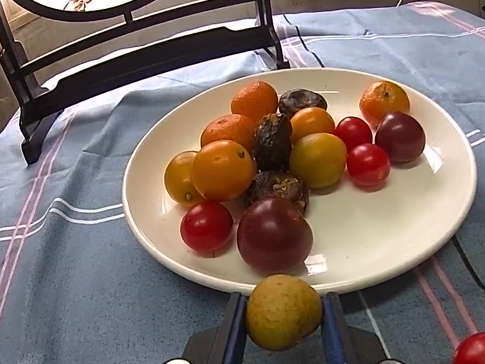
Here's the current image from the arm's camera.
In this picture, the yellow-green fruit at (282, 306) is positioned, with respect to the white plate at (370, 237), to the left.
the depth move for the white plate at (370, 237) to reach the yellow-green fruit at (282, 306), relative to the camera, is closer
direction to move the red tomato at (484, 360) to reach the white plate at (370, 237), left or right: left
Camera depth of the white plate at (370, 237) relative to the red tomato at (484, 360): farther.
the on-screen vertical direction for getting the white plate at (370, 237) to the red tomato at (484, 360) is down
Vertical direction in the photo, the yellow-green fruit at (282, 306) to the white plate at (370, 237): up.
